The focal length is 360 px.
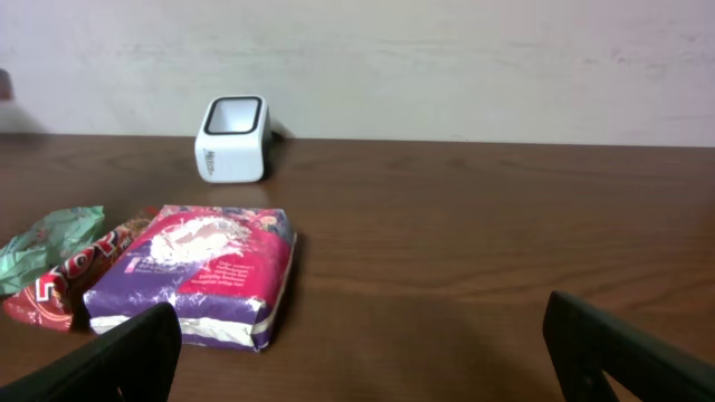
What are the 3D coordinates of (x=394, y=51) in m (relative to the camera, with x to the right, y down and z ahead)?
(0.060, -0.217, 0.532)

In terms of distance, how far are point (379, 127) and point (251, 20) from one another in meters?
0.250

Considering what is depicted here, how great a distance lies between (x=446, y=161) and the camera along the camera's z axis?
537mm

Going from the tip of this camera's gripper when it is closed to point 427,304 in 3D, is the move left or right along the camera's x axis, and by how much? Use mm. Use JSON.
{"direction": "right", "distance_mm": 63}

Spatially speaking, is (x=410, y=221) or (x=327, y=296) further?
(x=410, y=221)

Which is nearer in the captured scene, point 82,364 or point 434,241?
point 82,364

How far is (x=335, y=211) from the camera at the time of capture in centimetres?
43.0

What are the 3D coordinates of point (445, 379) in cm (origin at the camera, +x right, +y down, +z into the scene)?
(6.3, 12.5, 25.1)

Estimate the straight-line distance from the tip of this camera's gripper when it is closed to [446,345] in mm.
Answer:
207

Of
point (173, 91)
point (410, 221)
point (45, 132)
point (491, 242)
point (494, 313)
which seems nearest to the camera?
point (494, 313)

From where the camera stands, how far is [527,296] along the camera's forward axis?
313 millimetres

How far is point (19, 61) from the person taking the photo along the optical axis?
23.70 inches

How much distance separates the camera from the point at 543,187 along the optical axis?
18.45 inches

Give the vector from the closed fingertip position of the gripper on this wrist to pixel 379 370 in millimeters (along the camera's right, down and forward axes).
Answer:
(18, 87, 163)

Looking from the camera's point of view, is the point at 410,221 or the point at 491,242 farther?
the point at 410,221

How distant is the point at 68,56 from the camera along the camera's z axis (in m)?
0.587

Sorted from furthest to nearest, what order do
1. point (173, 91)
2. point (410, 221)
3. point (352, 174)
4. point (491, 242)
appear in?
point (173, 91) → point (352, 174) → point (410, 221) → point (491, 242)

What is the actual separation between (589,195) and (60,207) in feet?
2.176

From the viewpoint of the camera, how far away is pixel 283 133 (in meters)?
0.620

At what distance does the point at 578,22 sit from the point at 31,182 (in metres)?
0.793

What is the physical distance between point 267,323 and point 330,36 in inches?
16.81

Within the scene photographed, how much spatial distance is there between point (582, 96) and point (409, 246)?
388mm

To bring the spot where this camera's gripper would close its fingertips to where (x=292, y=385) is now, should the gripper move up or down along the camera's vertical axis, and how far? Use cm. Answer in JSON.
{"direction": "down", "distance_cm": 9.4}

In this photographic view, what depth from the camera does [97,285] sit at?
26.0 cm

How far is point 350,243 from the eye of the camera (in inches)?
14.92

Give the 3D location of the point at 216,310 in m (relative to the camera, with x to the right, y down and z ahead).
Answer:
(-0.095, 0.077, 0.249)

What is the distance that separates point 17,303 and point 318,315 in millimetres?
226
